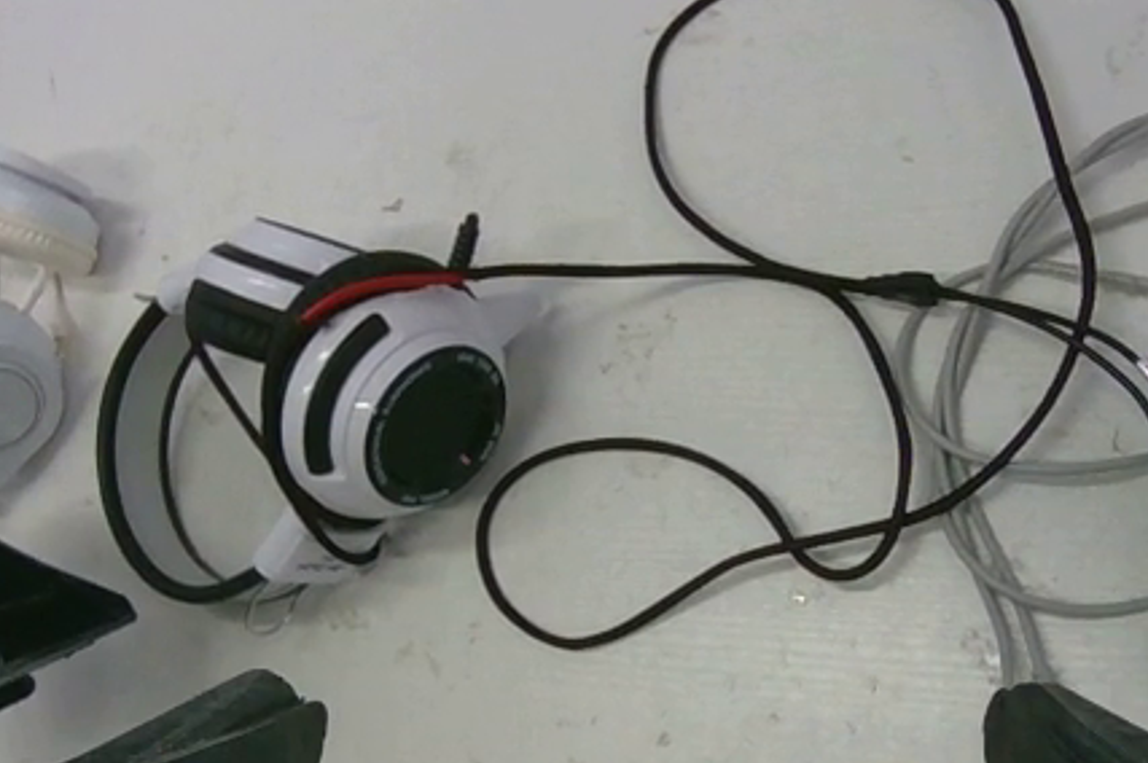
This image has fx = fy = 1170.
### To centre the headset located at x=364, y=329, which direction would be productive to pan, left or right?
left

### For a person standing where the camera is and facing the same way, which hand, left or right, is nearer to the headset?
left

